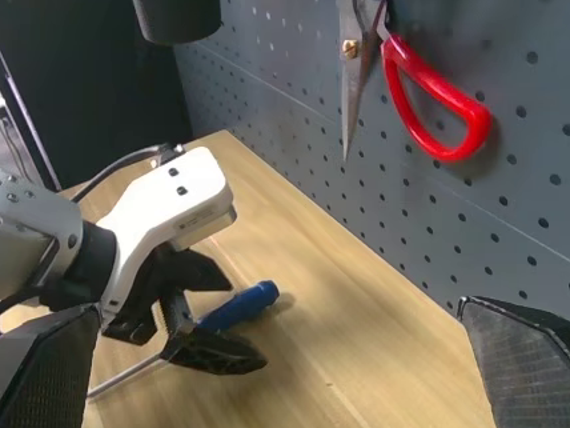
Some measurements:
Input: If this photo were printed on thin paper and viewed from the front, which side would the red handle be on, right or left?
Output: right
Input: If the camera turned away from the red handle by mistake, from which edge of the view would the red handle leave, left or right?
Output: right
